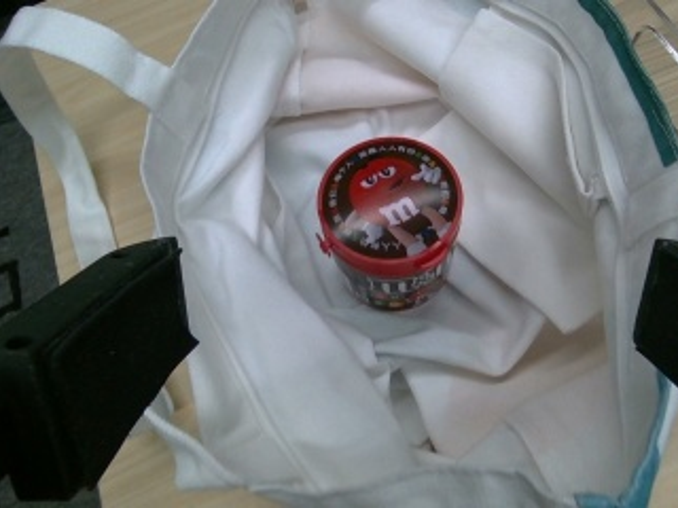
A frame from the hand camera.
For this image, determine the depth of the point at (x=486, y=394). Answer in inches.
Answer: 8.7
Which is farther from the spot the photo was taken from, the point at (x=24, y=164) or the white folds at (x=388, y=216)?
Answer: point at (x=24, y=164)
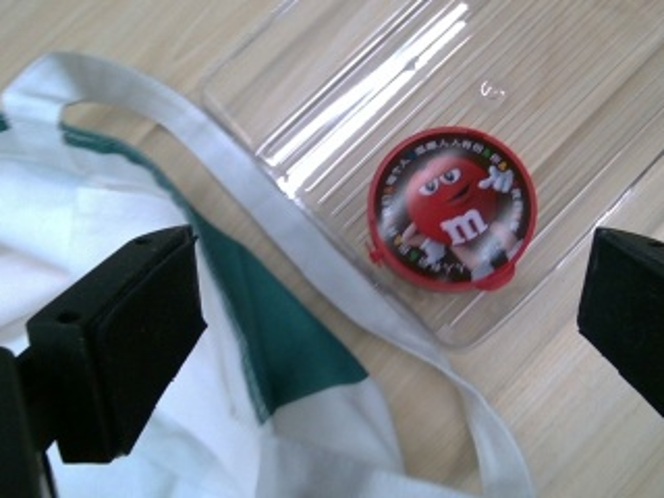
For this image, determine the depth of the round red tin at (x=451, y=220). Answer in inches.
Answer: 6.6
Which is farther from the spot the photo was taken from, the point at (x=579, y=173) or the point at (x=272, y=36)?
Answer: point at (x=272, y=36)
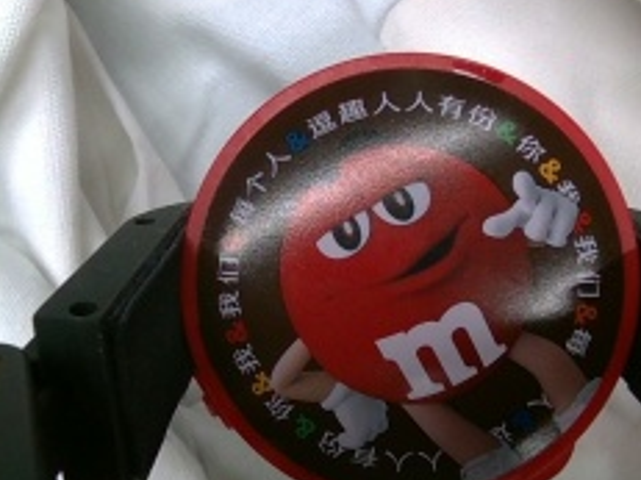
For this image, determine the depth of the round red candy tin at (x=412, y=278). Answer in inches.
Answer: 3.3
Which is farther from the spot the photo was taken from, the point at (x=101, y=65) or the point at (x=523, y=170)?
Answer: point at (x=101, y=65)
